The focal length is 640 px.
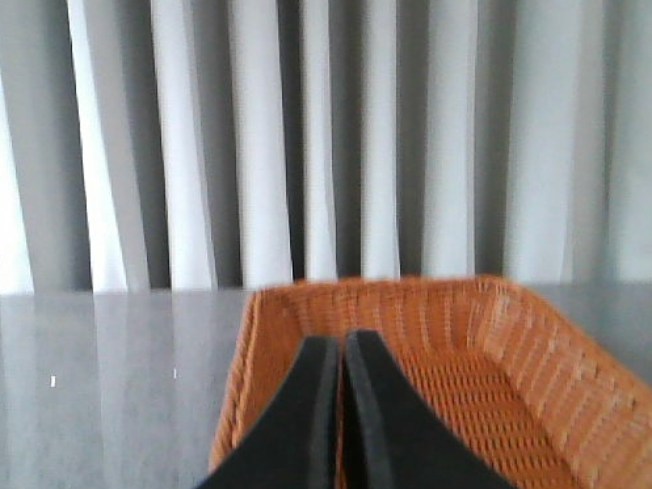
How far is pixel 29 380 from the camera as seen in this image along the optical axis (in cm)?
54.6

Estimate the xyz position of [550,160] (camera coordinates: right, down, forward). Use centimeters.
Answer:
(27.0, -10.1, 76.1)

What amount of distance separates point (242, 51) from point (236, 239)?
0.761ft

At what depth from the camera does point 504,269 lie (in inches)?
32.44

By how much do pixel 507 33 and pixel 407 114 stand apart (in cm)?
15.0

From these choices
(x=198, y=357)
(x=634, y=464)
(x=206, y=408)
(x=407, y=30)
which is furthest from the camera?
(x=407, y=30)

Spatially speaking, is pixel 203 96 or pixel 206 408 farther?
pixel 203 96

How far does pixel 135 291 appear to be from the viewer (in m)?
0.792

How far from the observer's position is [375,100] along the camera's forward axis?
2.433 feet

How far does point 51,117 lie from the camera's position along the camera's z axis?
30.22 inches

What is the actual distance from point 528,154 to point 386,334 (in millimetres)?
336

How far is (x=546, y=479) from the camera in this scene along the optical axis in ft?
1.242

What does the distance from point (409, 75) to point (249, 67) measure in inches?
7.35

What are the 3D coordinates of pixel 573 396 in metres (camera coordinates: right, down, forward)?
(0.158, 0.097, 0.412)

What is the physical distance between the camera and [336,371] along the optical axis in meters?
0.102

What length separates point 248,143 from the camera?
2.504ft

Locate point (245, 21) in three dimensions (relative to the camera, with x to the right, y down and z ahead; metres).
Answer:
(-0.091, -0.253, 0.726)

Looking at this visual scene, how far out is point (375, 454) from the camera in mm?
77

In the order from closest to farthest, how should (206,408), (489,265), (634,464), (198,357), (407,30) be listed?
(634,464), (206,408), (198,357), (407,30), (489,265)

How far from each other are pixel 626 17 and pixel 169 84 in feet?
1.746

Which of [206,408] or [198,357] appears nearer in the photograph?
[206,408]

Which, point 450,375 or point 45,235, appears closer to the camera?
point 450,375

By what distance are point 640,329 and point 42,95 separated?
2.302 feet
